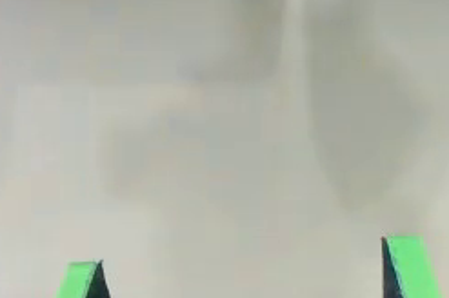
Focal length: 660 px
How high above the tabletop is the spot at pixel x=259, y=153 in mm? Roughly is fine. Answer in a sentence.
Its height is 0 mm.
